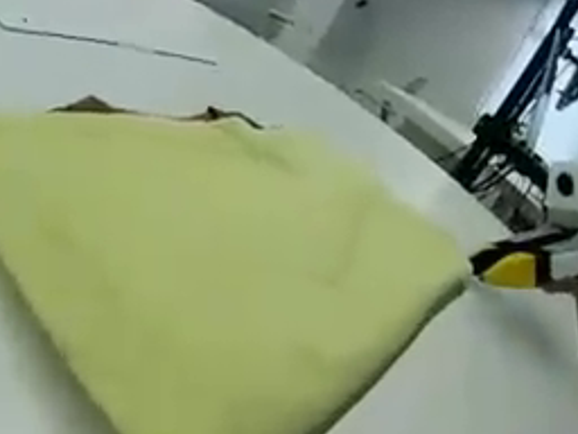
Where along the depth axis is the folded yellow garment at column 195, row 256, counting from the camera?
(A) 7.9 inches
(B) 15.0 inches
A
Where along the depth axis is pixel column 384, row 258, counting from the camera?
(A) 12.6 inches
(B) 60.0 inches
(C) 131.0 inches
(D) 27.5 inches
A
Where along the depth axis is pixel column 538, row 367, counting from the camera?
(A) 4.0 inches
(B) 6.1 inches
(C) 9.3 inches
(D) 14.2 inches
D
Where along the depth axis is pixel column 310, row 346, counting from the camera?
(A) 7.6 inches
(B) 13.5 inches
A
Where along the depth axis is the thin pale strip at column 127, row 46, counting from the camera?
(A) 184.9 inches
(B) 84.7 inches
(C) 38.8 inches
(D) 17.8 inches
D
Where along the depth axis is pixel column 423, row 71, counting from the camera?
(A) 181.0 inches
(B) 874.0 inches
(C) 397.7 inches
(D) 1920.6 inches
A
